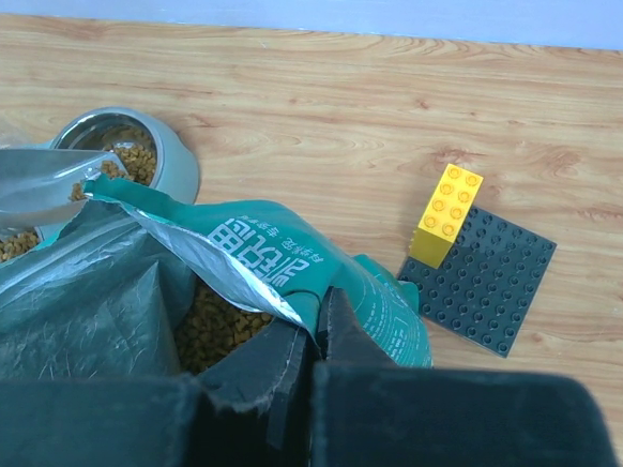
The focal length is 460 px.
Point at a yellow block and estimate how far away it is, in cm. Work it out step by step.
Location: (442, 219)
Endpoints: (427, 207), (462, 224)
Size in the image = √((462 - 427)² + (224 - 207)²) = 39 px
Physical size ≈ 3.1 cm
Depth = focal length × physical size / size in the image = 460 × 3.1 / 39 = 36.6 cm
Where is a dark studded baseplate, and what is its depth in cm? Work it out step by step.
Location: (477, 294)
Endpoints: (446, 328), (498, 217)
Size in the image = √((498 - 446)² + (328 - 217)²) = 123 px
Physical size ≈ 12.7 cm
Depth = focal length × physical size / size in the image = 460 × 12.7 / 123 = 47.5 cm
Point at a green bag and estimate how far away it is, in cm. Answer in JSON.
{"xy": [251, 246], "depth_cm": 13.0}
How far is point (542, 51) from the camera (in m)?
0.527
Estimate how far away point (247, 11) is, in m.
0.546
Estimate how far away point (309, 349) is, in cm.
9.7
